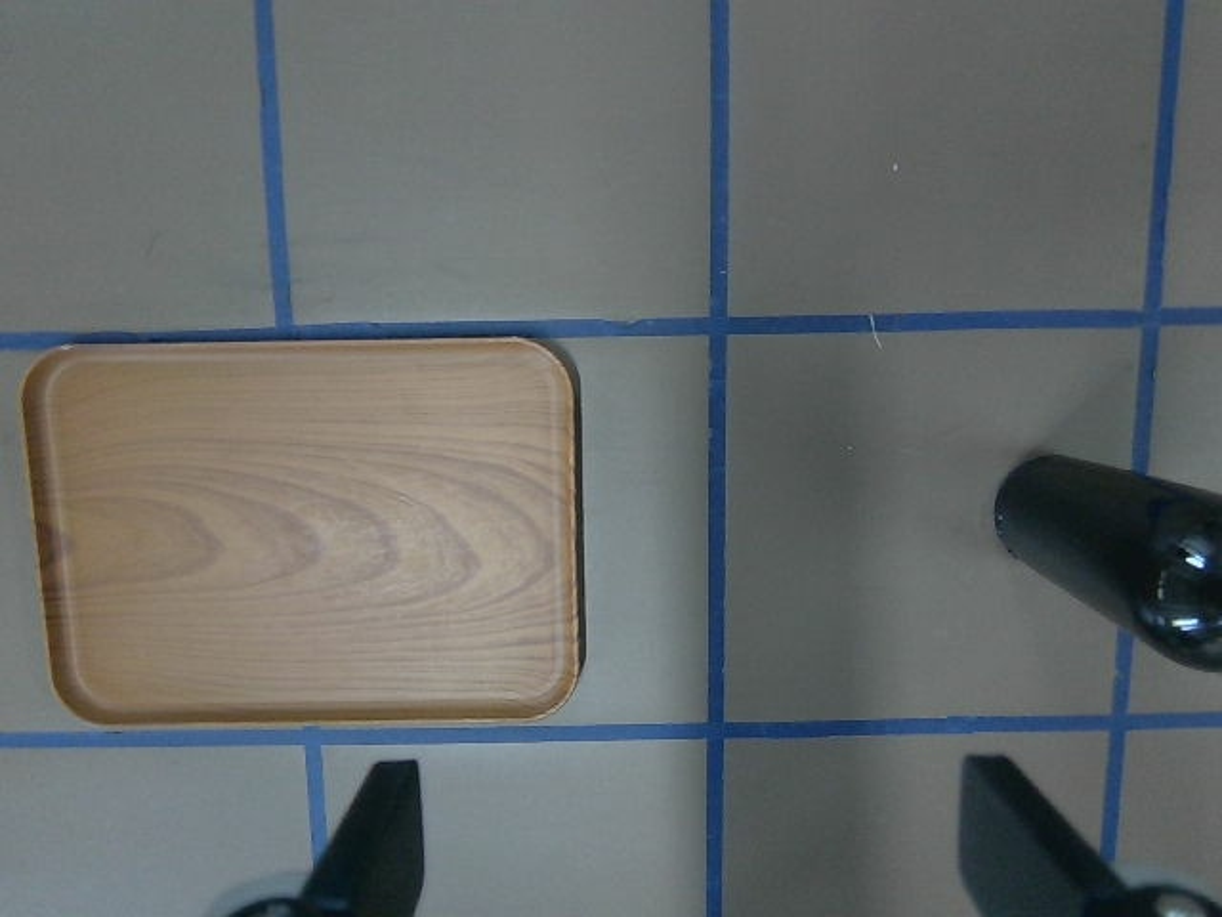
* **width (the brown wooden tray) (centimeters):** 30.8
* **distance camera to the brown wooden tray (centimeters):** 51.0
